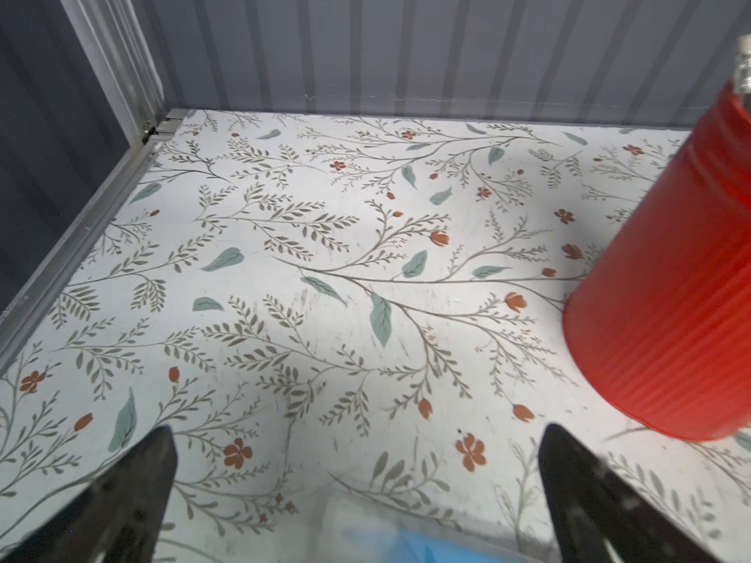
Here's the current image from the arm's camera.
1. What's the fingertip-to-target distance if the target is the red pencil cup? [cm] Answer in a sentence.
The Euclidean distance from the gripper fingertips to the red pencil cup is 16.4 cm.
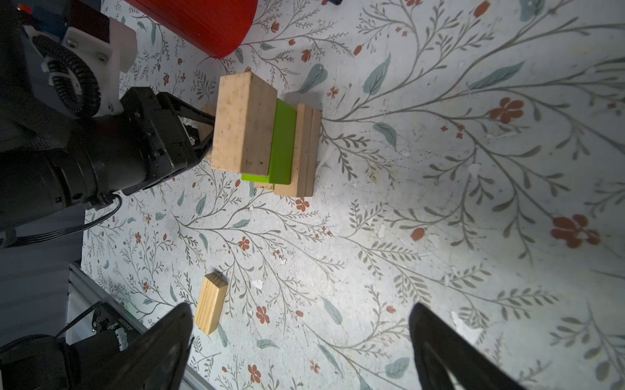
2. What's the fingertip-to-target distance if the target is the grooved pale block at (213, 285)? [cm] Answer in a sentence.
The Euclidean distance from the gripper fingertips to the grooved pale block at (213, 285) is 19.8 cm.
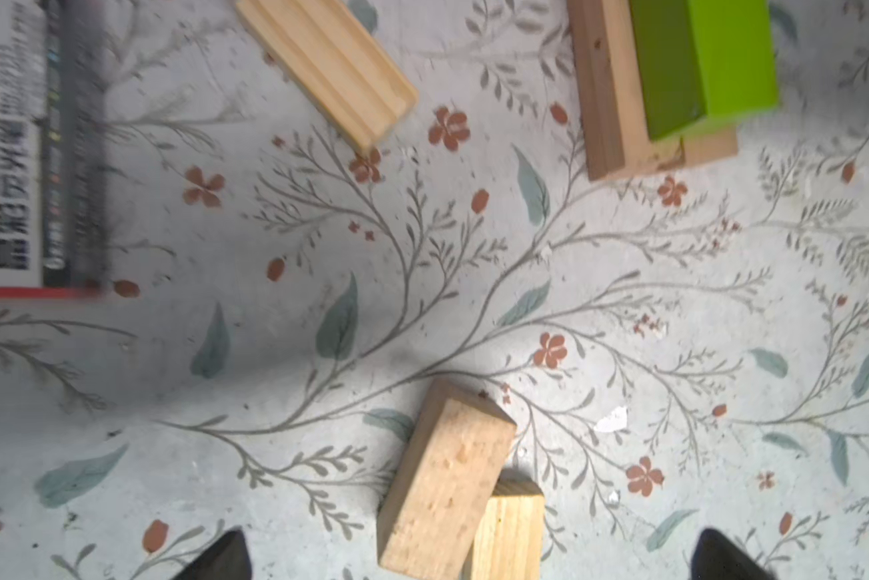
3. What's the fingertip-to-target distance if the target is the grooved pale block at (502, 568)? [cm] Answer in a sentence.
The Euclidean distance from the gripper fingertips to the grooved pale block at (502, 568) is 10.1 cm.
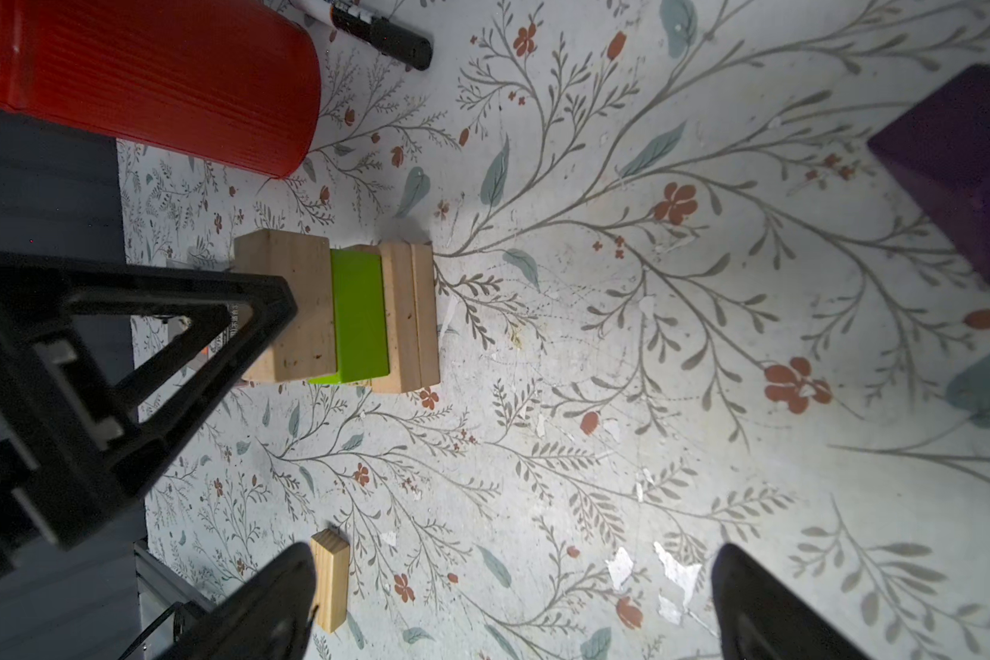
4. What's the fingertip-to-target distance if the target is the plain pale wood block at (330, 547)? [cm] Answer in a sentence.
The Euclidean distance from the gripper fingertips to the plain pale wood block at (330, 547) is 25.0 cm.
